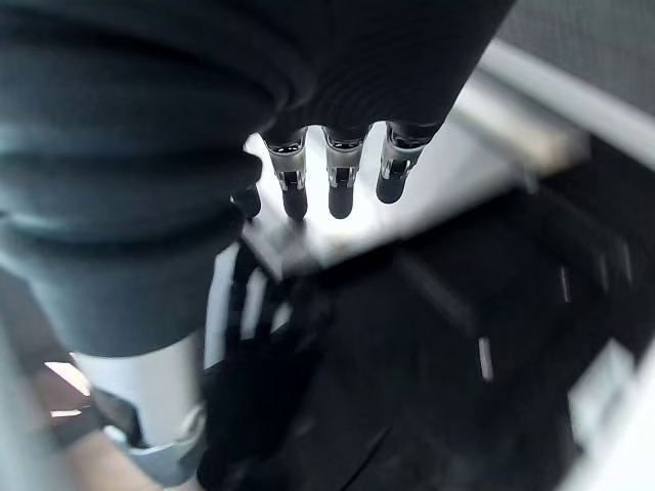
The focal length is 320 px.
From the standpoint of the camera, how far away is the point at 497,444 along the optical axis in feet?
0.515

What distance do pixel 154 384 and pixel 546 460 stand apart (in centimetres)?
18.3

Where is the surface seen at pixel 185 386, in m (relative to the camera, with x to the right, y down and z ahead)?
(-0.028, 0.027, 0.071)

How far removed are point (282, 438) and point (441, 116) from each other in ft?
0.477

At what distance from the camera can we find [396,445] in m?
0.154

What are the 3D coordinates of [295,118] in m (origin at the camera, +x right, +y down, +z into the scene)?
(-0.004, -0.038, 0.086)

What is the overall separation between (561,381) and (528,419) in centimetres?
3.2

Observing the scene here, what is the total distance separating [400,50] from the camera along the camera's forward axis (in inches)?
2.72

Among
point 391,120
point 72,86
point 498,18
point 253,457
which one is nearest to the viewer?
point 72,86

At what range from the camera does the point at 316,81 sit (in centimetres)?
7.2

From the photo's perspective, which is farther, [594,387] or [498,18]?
[594,387]

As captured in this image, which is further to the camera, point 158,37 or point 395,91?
point 395,91

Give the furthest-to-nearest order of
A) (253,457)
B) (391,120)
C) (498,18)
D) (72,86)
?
(253,457), (391,120), (498,18), (72,86)

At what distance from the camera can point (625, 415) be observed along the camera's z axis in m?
0.166

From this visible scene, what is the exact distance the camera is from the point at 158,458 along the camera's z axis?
0.076 m

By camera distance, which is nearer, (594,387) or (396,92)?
(396,92)

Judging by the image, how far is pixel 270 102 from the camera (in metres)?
0.064

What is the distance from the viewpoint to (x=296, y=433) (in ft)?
0.500

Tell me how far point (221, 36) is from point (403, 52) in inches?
1.65

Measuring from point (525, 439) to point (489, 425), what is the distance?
17 millimetres

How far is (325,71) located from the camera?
0.070 meters

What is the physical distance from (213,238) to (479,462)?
166 mm

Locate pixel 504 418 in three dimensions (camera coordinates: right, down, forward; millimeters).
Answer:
(97, 79, 163)
